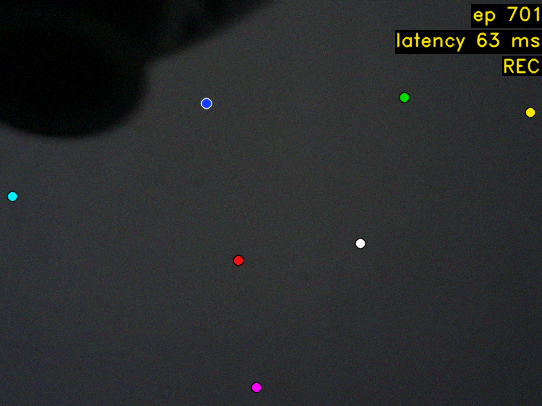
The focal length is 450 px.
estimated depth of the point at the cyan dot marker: 27.1 cm.
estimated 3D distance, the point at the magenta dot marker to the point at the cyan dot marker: 18.7 cm.
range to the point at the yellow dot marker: 27.8 cm.
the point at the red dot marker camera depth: 27.9 cm.
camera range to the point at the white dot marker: 28.1 cm.
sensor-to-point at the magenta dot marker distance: 28.6 cm.
